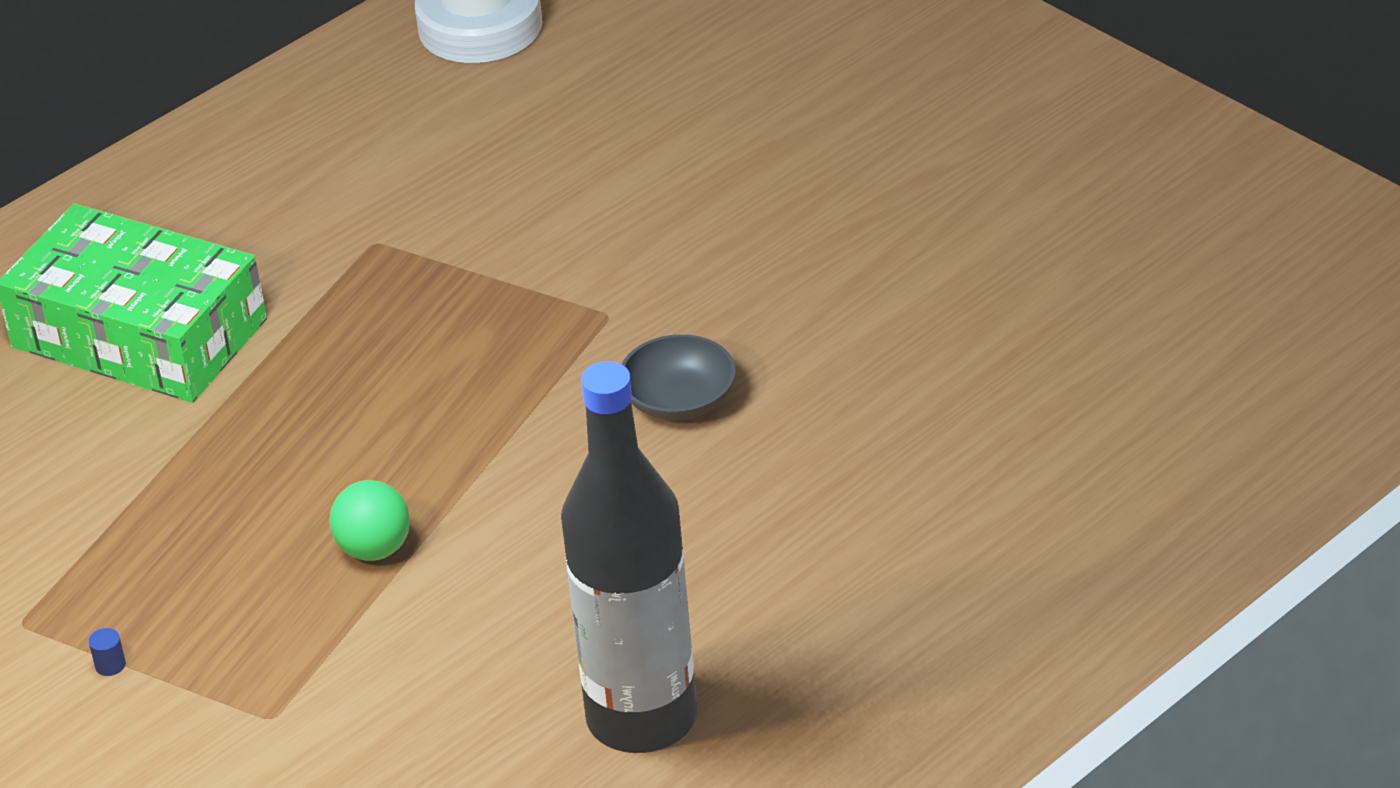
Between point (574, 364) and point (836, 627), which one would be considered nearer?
point (836, 627)

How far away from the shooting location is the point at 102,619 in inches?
98.67

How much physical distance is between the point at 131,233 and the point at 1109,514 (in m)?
0.78

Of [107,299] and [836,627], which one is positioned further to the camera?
[107,299]

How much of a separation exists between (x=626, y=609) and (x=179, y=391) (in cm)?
53.2

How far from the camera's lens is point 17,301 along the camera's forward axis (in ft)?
8.84

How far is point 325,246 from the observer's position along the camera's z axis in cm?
280.5

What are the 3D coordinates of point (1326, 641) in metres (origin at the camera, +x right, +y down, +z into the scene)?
(0.388, 0.153, 2.205)

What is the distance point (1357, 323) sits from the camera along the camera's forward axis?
265.9 centimetres

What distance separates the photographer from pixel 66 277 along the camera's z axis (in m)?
2.69

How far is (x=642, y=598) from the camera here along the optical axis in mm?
2285

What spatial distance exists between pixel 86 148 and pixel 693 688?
1962mm

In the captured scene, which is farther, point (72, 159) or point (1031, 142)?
point (72, 159)

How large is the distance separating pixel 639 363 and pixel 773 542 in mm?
207

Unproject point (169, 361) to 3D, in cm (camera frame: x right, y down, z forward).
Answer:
(-39.5, -2.4, 265.4)

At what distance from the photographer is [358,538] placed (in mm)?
2498

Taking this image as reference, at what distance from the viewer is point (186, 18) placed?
4330mm

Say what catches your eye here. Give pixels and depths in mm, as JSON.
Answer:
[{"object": "ball", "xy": [369, 520], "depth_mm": 2495}, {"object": "cylinder", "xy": [107, 651], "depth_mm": 2448}]
